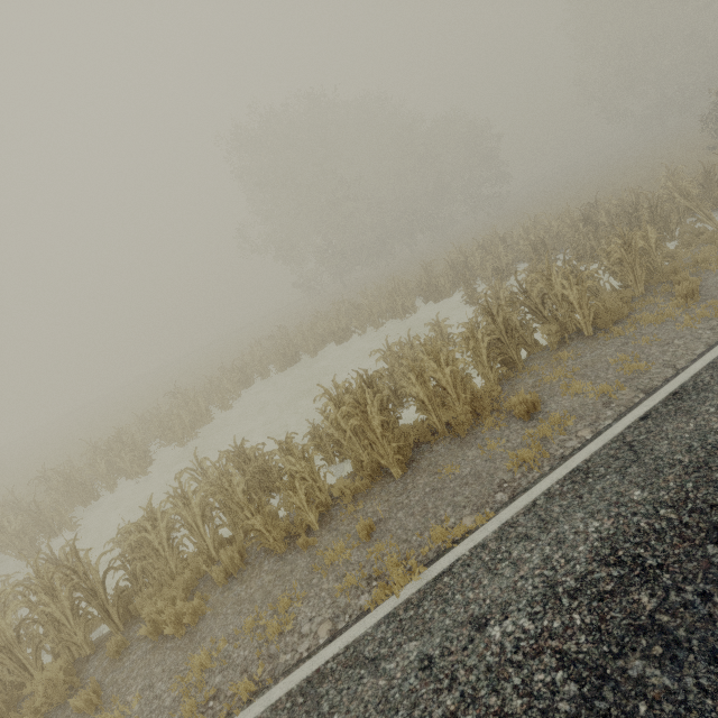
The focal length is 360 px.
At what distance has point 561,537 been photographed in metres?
4.08

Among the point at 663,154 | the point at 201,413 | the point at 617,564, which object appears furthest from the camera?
the point at 663,154

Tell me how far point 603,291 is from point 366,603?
9.73 metres

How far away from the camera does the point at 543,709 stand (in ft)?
9.36

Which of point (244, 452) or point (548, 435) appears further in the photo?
point (244, 452)

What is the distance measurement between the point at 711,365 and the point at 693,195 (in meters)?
9.14

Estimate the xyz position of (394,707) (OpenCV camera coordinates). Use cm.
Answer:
(33, 323, 332)

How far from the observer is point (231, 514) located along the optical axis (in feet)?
24.9

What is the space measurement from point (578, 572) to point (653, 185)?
2286cm

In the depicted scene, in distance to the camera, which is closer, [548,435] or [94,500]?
[548,435]

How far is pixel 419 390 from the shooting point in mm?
6914

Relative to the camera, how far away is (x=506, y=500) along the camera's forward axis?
5102 mm

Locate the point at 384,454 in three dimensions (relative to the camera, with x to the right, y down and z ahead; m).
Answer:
(0.46, 1.73, 6.47)

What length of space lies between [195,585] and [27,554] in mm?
9150

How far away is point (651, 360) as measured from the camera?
6.51m

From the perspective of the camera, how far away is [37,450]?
32.0 metres

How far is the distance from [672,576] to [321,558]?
4.39 m

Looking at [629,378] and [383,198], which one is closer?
[629,378]

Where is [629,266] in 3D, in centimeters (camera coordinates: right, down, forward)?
(661, -226, 876)

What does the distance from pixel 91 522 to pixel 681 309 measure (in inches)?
725

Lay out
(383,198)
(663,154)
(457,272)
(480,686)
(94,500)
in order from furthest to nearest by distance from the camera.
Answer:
(383,198), (663,154), (457,272), (94,500), (480,686)
